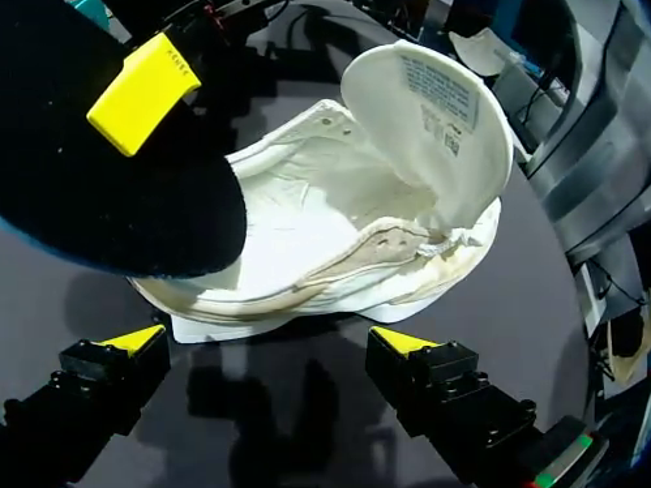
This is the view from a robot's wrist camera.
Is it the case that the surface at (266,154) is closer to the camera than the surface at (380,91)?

No.

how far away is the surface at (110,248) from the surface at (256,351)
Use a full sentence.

The distance from the surface at (256,351) to the surface at (110,248) is 0.144 m.

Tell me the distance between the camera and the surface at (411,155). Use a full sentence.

Relative to the camera, the surface at (411,155) sits at a depth of 0.122 m.

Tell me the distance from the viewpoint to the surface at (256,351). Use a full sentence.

Seen from the camera, the surface at (256,351) lies at a depth of 0.179 m.

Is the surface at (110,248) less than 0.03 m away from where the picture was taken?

No.

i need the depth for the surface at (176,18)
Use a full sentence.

Seen from the camera, the surface at (176,18) lies at a depth of 0.089 m.

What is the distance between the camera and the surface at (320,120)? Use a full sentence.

The camera sees the surface at (320,120) at a depth of 0.129 m.

